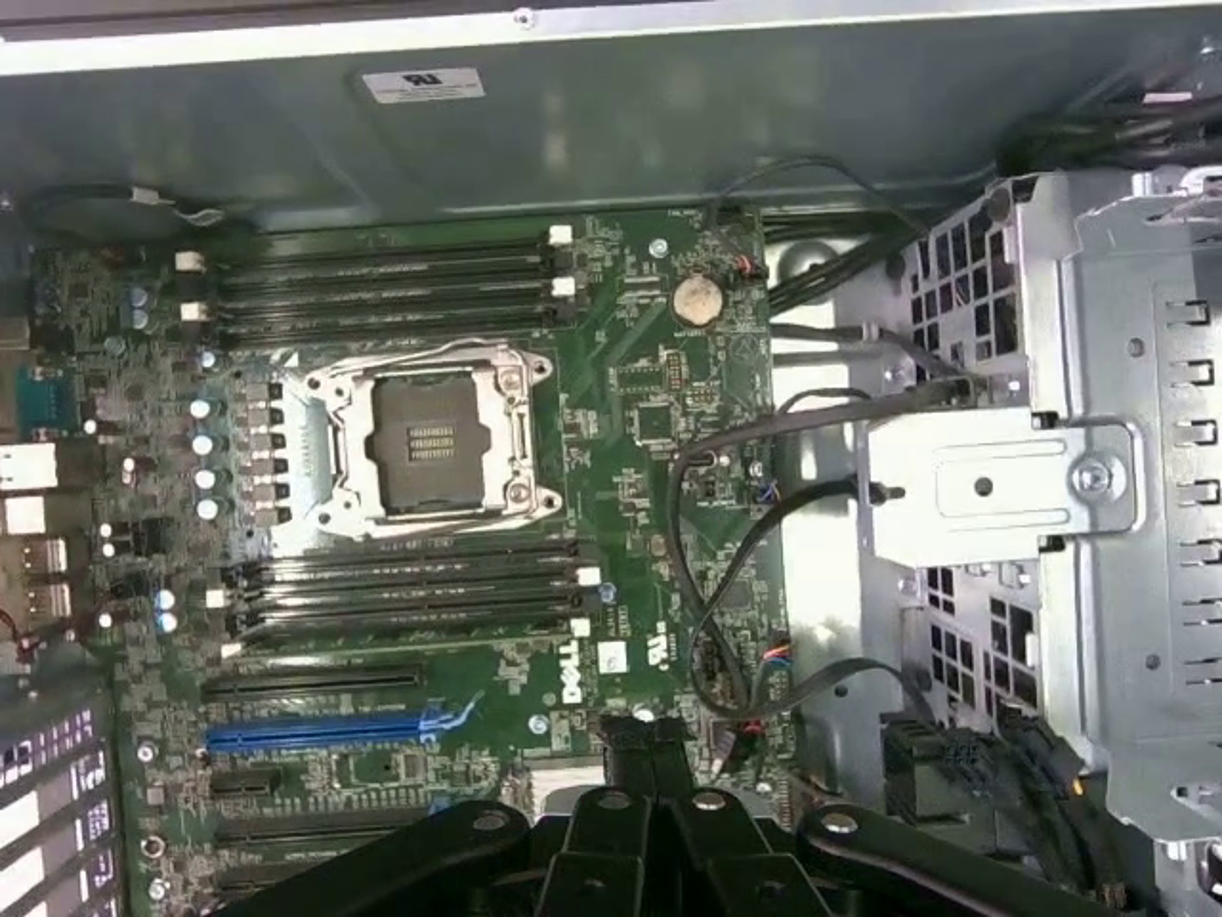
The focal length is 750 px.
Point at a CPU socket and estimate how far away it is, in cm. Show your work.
Position in the image: (430, 425)
Edge pixels: (426, 351), (437, 532)
Apparent size = √((437 - 426)² + (532 - 351)²) = 181 px
Physical size ≈ 7.5 cm
Depth = focal length × physical size / apparent size = 750 × 7.5 / 181 = 31.1 cm
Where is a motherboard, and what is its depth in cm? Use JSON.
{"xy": [358, 463], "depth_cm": 30.7}
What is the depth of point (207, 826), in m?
0.31
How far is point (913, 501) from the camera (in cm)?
23.4
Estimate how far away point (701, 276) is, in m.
0.31
